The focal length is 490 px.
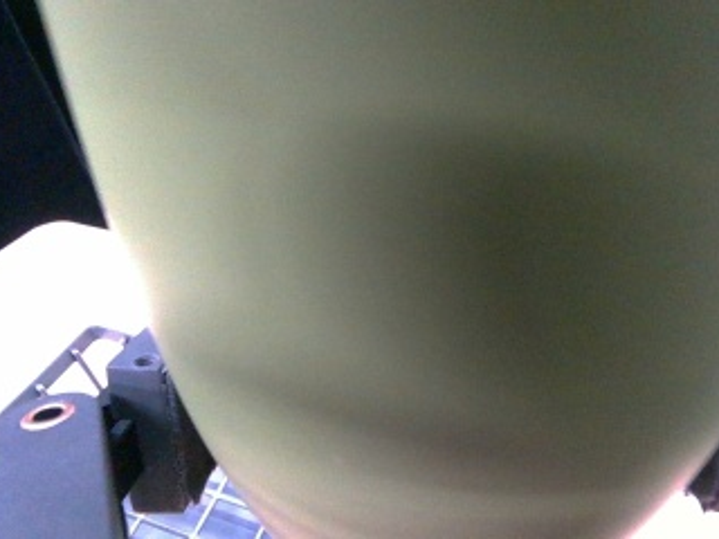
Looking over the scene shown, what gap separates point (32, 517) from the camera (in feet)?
0.179

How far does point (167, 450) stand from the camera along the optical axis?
0.252ft

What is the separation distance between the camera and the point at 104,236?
0.475 metres

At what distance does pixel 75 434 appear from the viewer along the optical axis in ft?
0.218

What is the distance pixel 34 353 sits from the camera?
368mm

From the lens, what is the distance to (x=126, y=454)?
7.4cm

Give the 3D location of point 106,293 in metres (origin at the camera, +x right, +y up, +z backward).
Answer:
(-0.207, -0.019, -0.412)

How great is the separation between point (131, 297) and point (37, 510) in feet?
1.252

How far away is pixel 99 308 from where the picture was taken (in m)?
0.399

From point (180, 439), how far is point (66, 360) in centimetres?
18.0

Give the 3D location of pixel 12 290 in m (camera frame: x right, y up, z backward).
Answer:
(-0.290, -0.018, -0.424)

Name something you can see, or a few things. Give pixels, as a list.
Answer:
- bottle (452, 259)

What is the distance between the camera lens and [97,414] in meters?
0.070
